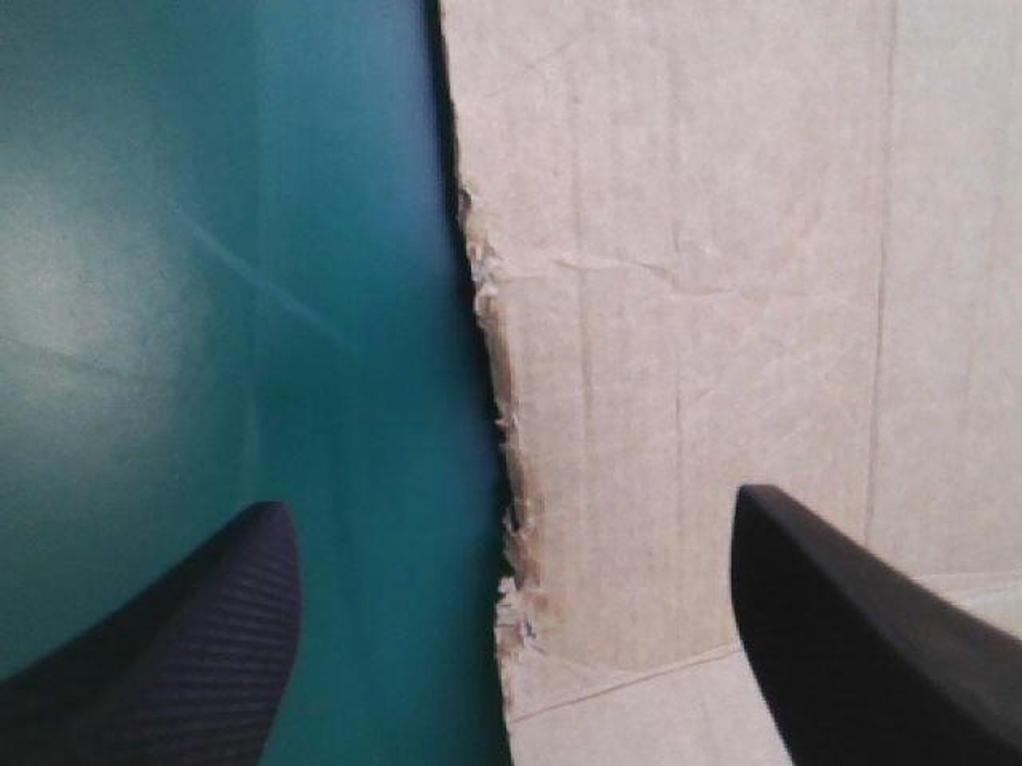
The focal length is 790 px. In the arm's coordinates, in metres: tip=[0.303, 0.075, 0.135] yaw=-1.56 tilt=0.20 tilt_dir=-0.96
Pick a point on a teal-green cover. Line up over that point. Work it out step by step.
Teal-green cover: pixel (235, 315)
Where the gripper would land: (466, 421)
Gap right in the picture ≈ -0.046 m
Gap up in the picture ≈ 0.027 m
Picture right, in the arm's axes = (cos(yaw), sin(yaw)) = (cos(-1.56), sin(-1.56)) = (0.011, -1.000)
Picture up, in the arm's axes = (-sin(yaw), cos(yaw)) = (1.000, 0.011)
Move = gap right · picture right + gap up · picture up = -0.046 · (0.011, -1.000) + 0.027 · (1.000, 0.011) = (0.026, 0.046) m
New position = tip + move = (0.303, 0.075) + (0.026, 0.046) = (0.329, 0.121) m
Distance to move = √(0.026² + 0.046²) = 0.053 m
Already lined up (within 0.02 m)? 0.053 ≥ 0.02, so no
